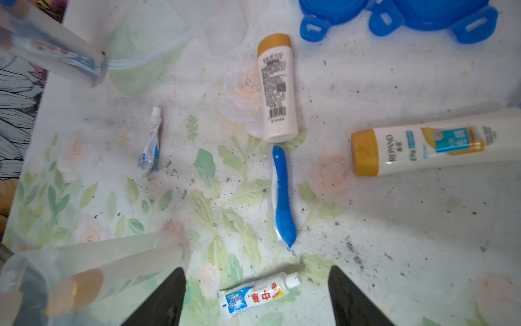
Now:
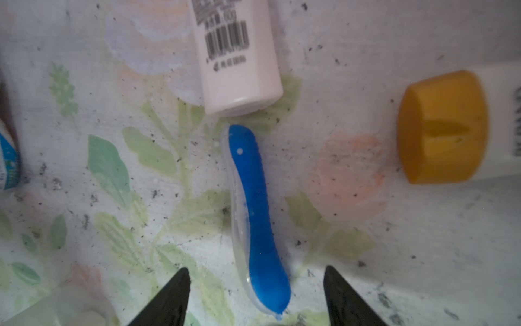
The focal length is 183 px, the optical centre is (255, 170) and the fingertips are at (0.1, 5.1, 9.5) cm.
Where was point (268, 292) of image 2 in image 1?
[284, 232]
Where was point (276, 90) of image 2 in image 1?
[295, 131]
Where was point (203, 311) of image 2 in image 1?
[243, 253]
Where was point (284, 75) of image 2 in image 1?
[300, 127]
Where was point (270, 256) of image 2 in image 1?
[287, 212]
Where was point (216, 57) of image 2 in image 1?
[272, 117]
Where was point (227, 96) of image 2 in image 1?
[275, 132]
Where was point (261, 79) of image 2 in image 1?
[289, 126]
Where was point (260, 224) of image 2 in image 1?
[283, 192]
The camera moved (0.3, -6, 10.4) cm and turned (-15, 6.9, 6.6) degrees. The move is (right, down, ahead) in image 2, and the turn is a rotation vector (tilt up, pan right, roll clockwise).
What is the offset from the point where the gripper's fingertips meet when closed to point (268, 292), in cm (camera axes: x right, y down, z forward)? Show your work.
In image 1: (284, 232)
Lens distortion: small
With the camera's turn undone = (284, 232) rotated by (15, -6.9, -6.6) degrees = (265, 179)
Shift in y = 179 - 292 = -113 px
Pixels from centre = 179 - 170 = 9 px
Depth = (focal length · move down - pixels from centre · move ahead) / shift = (183 · (-6) - 9 · 10.4) / (-113) = (-1098 - 93.6) / (-113) = -1191.6 / (-113) = 10.5 cm
Right of the camera ≈ 0.7 cm
Down from the camera ≈ 6.6 cm
Offset = (right, down, depth) - fingertips = (0.7, 6.6, 10.5) - (0.1, 5.1, 9.5) = (0.6, 1.5, 1.0) cm
Would the fingertips close on that exact spot? maybe
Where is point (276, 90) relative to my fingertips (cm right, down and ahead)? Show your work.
In image 1: (295, 131)
Lens distortion: small, but non-square pixels can throw off triangulation
Depth by eye ≈ 8.5 cm
Right of the camera ≈ 1.0 cm
Down from the camera ≈ -3.5 cm
Offset = (right, down, depth) - fingertips = (1.0, -3.5, 8.5) - (0.1, 5.1, 9.5) = (0.9, -8.6, -1.0) cm
Would the fingertips close on that exact spot? no
